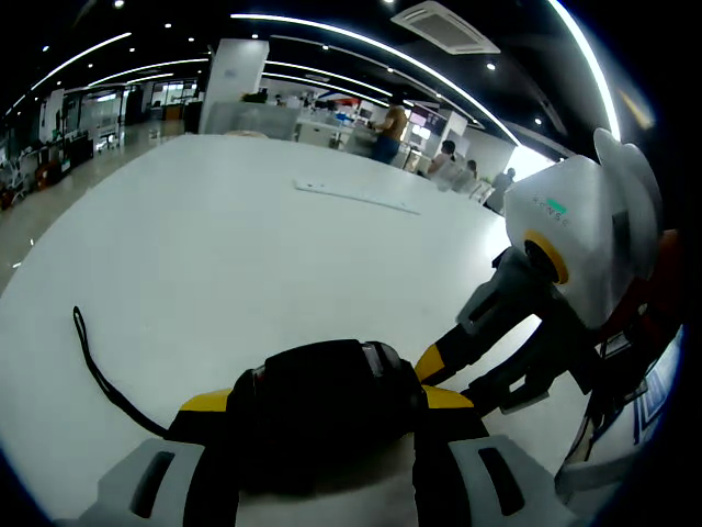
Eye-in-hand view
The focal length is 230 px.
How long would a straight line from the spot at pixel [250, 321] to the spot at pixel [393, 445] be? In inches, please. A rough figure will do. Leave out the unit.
6
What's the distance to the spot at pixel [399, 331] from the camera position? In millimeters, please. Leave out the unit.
212
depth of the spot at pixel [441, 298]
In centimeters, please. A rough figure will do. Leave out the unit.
27
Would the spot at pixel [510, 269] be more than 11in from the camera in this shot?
nope
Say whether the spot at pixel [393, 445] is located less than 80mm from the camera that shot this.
nope
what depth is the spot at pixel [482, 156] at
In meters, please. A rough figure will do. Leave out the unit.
4.68
